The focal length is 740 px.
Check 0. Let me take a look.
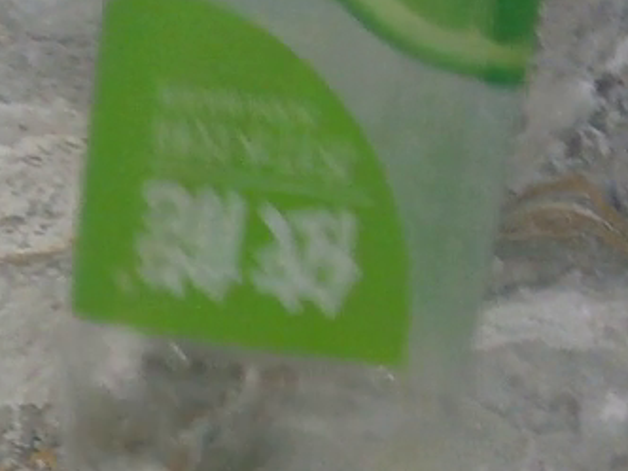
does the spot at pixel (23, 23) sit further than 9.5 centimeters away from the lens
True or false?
true
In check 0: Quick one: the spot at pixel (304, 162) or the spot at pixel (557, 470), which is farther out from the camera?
the spot at pixel (557, 470)
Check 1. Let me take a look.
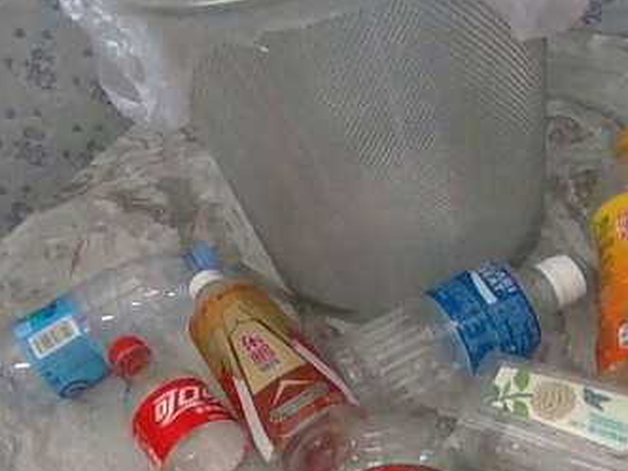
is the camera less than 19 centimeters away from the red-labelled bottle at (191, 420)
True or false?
false
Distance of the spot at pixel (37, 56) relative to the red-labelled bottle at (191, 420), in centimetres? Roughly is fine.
about 51 centimeters
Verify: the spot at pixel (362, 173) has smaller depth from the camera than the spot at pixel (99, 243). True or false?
true
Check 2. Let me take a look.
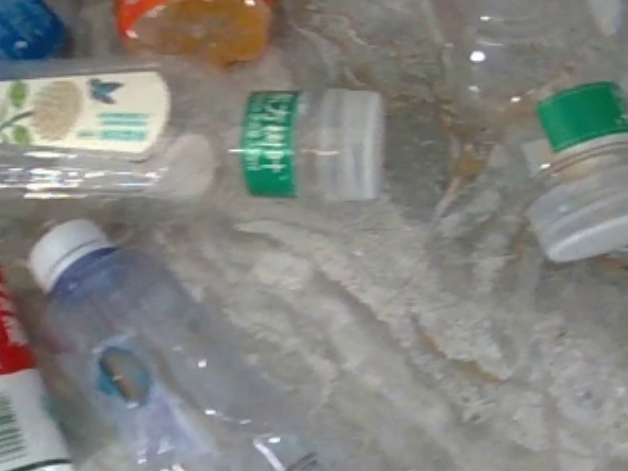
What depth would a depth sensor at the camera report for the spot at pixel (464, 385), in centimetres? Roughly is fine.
about 28 centimeters
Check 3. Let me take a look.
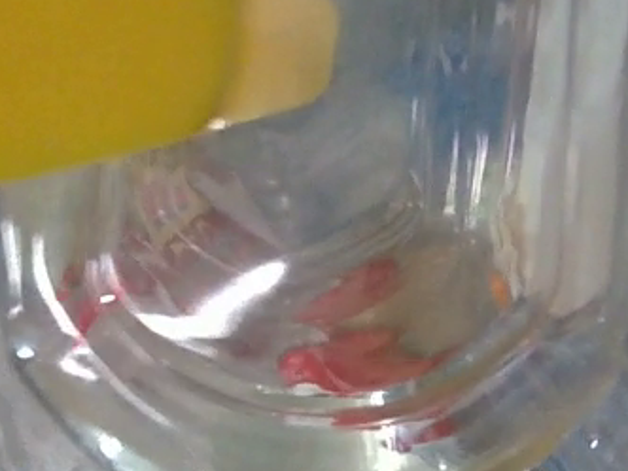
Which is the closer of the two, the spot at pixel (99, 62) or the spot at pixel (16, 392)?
the spot at pixel (99, 62)
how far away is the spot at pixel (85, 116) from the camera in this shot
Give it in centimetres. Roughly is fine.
about 5 centimeters
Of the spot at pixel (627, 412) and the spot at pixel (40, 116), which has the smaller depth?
the spot at pixel (40, 116)
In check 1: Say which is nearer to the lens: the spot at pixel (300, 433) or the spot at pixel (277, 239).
the spot at pixel (300, 433)
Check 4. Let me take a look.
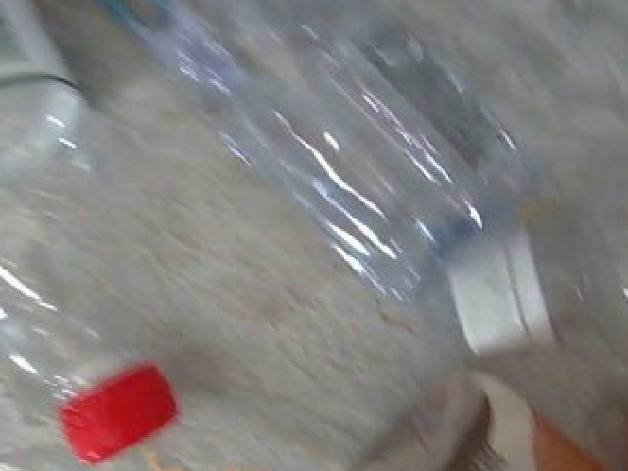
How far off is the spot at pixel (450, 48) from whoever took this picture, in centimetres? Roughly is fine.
about 23 centimeters
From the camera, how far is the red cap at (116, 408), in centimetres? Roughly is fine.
about 19 centimeters
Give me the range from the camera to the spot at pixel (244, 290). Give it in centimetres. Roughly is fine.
about 23 centimeters
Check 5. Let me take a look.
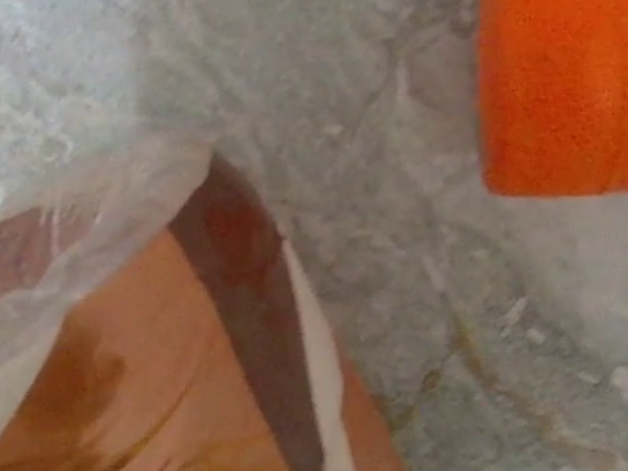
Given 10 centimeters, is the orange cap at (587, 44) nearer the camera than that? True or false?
true
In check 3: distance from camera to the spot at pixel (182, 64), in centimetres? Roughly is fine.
about 5 centimeters
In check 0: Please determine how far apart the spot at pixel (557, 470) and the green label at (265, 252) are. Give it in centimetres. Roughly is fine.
about 10 centimeters
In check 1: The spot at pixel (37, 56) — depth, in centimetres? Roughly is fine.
about 78 centimeters
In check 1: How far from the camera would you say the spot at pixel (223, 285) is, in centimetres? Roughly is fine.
about 52 centimeters
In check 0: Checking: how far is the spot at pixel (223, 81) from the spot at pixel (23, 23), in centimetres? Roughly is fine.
about 7 centimeters
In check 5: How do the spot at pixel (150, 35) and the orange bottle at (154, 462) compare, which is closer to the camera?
the orange bottle at (154, 462)
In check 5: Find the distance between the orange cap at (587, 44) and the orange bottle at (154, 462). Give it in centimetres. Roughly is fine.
about 6 centimeters
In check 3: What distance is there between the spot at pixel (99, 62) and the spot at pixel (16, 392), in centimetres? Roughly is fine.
about 43 centimeters
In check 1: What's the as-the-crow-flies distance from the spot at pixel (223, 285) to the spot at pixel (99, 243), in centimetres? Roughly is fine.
about 23 centimeters
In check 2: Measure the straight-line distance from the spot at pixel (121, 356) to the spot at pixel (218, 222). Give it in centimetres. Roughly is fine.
about 7 centimeters
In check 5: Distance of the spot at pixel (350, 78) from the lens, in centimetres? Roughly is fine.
about 11 centimeters
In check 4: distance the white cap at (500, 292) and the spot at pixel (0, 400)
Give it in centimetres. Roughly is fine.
about 16 centimeters
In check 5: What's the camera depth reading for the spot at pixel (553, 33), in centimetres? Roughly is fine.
about 8 centimeters
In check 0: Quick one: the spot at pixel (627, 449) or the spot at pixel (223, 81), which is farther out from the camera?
the spot at pixel (627, 449)
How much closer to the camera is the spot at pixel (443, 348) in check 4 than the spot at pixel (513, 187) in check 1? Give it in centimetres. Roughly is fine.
26 centimeters
